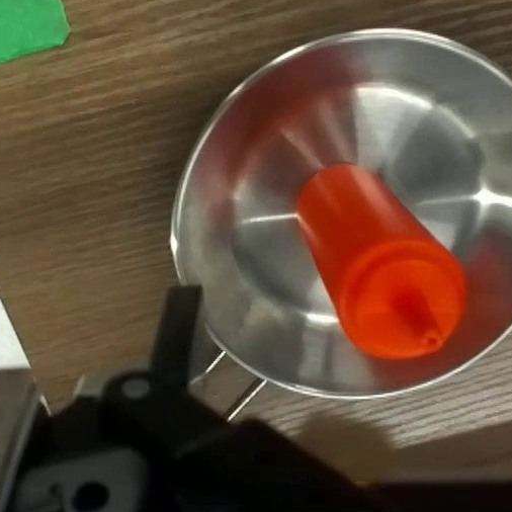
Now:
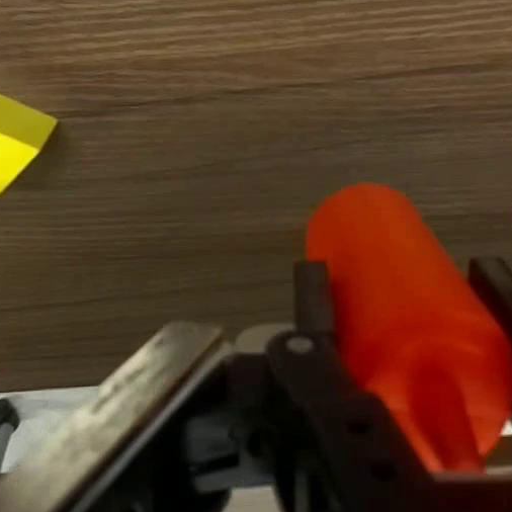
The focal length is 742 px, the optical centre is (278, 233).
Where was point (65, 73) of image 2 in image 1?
[397, 452]
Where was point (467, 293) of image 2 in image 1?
on the gripper
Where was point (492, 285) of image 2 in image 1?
on the gripper
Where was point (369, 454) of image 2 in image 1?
on the gripper
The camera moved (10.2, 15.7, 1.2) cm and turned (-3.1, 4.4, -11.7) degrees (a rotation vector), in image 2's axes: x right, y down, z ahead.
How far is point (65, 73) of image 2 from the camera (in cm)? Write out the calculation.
In image 1: (397, 452)
Lens distortion: small
Corrected for the turn = (397, 452) rotated by (3.1, -4.4, 11.7) degrees = (297, 421)
Disparity in y = 421 − 73 = 348 px
Pixels from centre = 421 − 233 = 188 px
Depth = (focal length × move down − pixels from centre × move ahead) ÷ disparity = (742 × 15.7 − 188 × 1.2) ÷ 348 = (11649.4 − 225.6) ÷ 348 = 11423.8 ÷ 348 = 32.8 cm
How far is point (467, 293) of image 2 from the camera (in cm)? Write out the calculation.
In image 1: it moves with the camera, so can't triangulate
Estimated depth ≈ 14.8 cm
